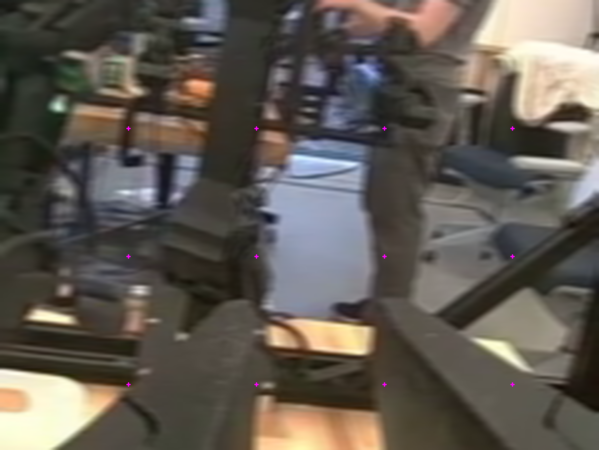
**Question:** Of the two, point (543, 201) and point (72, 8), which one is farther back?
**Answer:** point (543, 201)

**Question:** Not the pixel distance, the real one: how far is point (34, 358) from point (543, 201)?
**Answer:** about 284.7 cm

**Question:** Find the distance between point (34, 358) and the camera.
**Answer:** about 67.1 cm

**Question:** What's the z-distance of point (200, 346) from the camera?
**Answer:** about 8.9 cm

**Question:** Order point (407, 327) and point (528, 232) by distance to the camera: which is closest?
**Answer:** point (407, 327)

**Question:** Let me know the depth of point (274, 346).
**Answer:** about 76.3 cm

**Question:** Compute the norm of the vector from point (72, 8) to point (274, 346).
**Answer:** about 44.2 cm

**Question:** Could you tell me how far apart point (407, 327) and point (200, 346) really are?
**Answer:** about 2.6 cm

